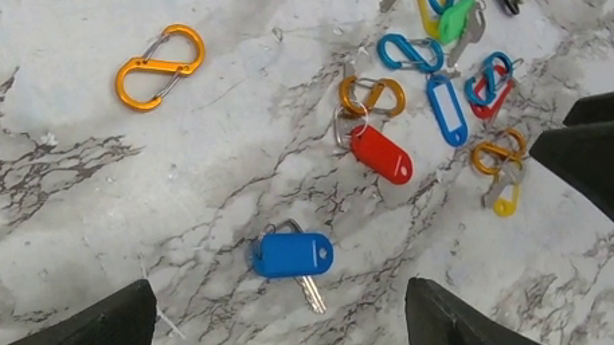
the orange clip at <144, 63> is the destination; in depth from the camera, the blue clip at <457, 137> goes closer
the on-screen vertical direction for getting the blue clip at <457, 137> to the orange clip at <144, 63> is up
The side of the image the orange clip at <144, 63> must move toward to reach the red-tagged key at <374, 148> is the right.
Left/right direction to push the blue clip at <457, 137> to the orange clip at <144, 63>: left.
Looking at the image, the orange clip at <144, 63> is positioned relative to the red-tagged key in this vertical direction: up.
